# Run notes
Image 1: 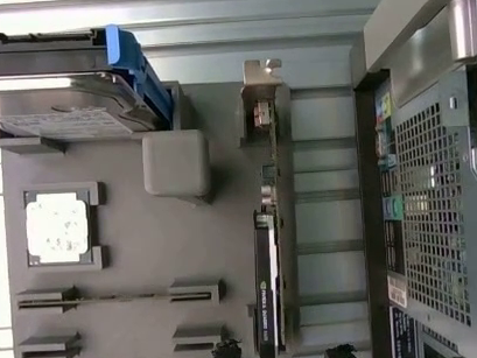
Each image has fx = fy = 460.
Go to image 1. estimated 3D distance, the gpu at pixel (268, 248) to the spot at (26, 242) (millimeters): 192
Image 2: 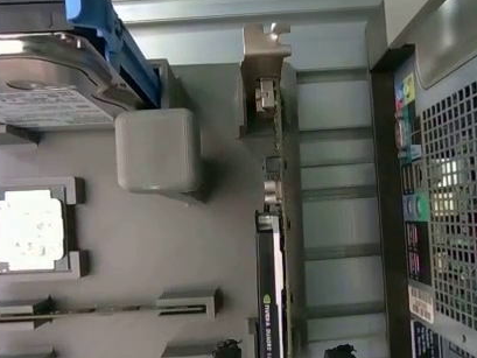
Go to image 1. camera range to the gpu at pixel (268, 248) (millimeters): 271
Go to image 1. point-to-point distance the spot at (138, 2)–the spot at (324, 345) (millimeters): 300
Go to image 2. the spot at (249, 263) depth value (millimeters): 301
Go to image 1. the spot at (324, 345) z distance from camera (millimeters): 343
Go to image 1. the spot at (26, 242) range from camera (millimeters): 346
